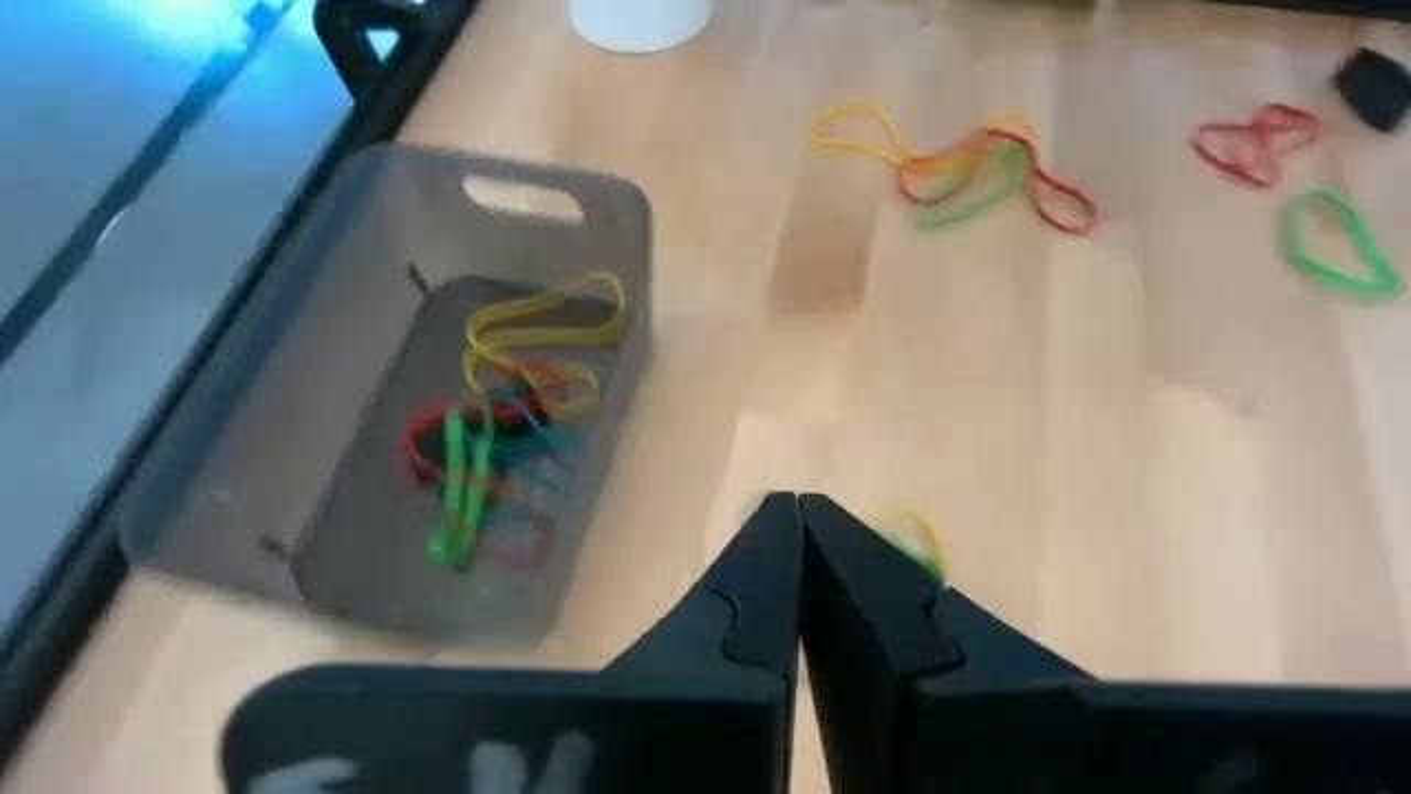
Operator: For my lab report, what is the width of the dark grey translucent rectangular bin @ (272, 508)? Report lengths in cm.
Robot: Roughly 15.6cm.
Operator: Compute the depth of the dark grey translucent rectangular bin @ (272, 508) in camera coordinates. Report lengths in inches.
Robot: Roughly 11.7in from the viewpoint.
